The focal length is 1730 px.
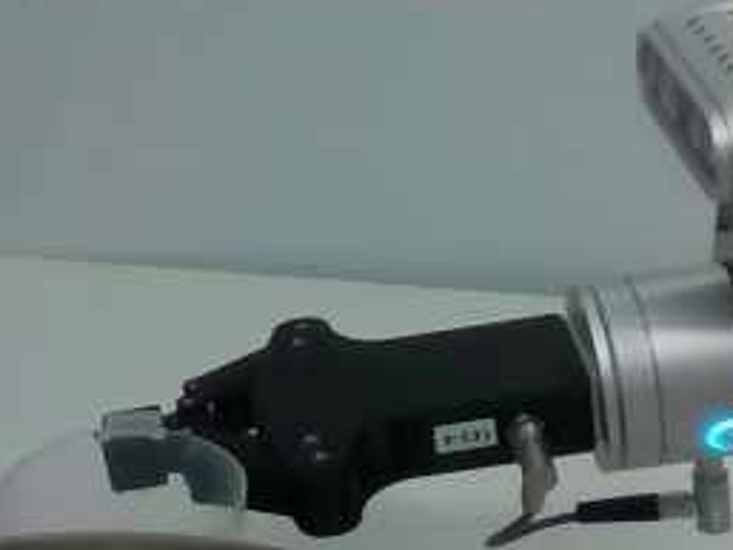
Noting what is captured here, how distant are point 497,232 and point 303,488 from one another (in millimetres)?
390

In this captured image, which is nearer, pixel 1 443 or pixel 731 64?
pixel 731 64

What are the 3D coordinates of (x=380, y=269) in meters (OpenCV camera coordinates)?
(0.007, -0.003, 0.879)

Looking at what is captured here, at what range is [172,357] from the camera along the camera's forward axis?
776 mm

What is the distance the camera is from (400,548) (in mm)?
608

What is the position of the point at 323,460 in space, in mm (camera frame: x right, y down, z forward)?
(-12, 52, 488)

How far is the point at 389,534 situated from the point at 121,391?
16.7cm

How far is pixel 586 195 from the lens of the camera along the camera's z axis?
2.801 ft

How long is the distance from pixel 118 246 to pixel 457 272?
0.175 m

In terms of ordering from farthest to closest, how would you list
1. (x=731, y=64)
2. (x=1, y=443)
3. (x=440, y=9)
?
(x=440, y=9), (x=1, y=443), (x=731, y=64)

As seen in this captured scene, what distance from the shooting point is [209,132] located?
0.869 metres

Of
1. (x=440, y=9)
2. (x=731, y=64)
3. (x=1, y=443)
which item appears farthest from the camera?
(x=440, y=9)

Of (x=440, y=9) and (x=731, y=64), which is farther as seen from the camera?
(x=440, y=9)

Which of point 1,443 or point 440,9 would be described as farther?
point 440,9

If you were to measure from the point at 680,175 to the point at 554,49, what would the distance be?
0.084 meters

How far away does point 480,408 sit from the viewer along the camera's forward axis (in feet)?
1.627

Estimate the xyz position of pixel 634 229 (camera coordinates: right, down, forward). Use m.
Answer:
(0.127, -0.022, 0.856)

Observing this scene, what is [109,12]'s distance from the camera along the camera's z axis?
85.6cm

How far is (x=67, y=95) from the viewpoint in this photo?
2.861 feet

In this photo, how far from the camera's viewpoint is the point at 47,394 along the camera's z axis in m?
0.730

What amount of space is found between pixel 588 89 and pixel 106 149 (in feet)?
0.787

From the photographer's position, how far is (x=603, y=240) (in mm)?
860

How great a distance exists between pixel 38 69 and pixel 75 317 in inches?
5.40
